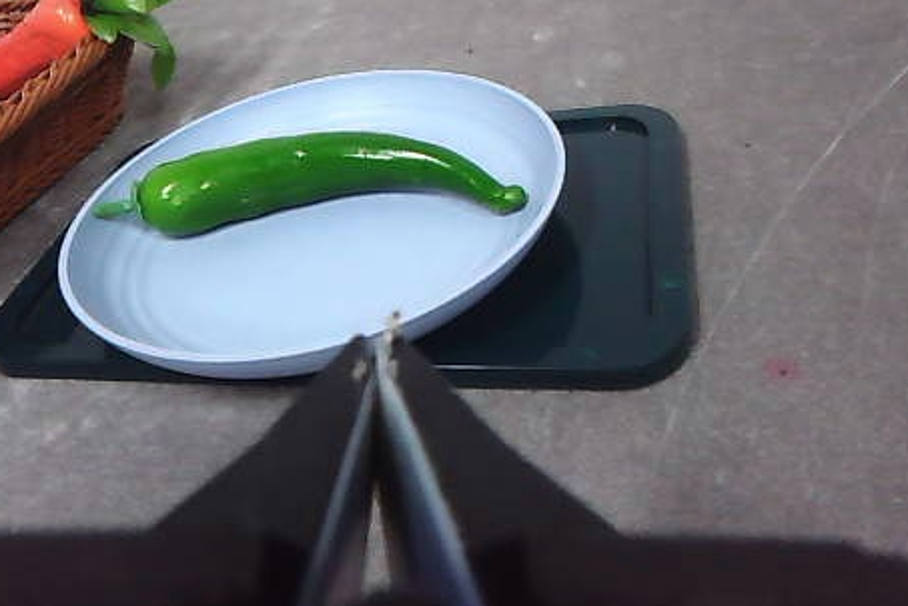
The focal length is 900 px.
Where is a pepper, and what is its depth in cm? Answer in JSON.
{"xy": [203, 191], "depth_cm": 37.2}
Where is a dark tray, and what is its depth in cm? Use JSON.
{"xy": [594, 312], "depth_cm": 30.0}
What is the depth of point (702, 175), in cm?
35.7
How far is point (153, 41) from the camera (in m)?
0.459
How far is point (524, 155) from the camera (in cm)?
36.2
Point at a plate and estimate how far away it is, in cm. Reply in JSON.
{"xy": [255, 297], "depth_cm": 34.4}
